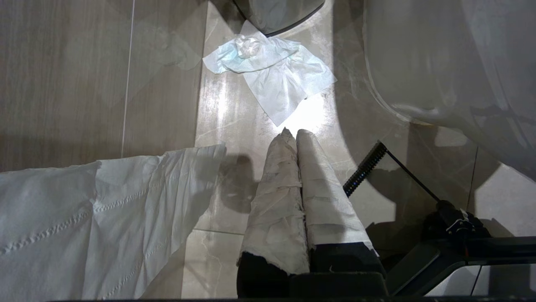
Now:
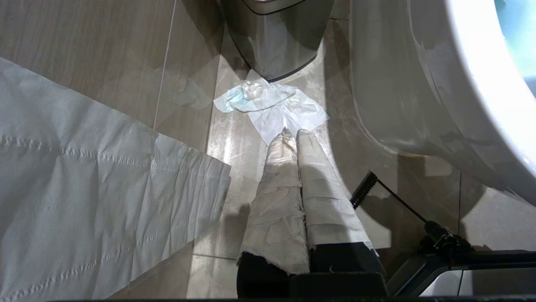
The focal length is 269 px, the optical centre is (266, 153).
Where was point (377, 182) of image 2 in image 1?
[386, 153]
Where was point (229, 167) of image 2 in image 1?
[223, 145]
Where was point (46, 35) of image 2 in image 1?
out of view
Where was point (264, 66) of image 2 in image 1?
[262, 17]
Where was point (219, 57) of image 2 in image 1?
[207, 4]
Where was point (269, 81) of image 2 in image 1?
[267, 35]
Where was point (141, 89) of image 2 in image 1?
[102, 59]
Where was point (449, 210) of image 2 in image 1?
[460, 183]
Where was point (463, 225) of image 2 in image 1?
[474, 198]
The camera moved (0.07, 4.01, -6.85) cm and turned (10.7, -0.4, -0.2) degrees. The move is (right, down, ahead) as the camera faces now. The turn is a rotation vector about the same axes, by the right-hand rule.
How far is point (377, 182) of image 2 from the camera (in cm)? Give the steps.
In image 1: (386, 153)
Lens distortion: small
Corrected for the turn = (386, 153) rotated by (-10.7, 0.4, 0.2) degrees = (390, 204)
Parallax in y = 204 - 182 = 22 px
Pixels from centre = 204 - 153 = 51 px
Depth = (focal length * move down - pixels from centre * move ahead) / parallax = (269 * 4.01 - 51 * (-6.85)) / 22 = (1078.69 - (-349.35)) / 22 = 1428.04 / 22 = 64.9 cm
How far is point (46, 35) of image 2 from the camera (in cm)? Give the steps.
In image 1: out of view, so can't triangulate
Depth ~ 21.2 cm
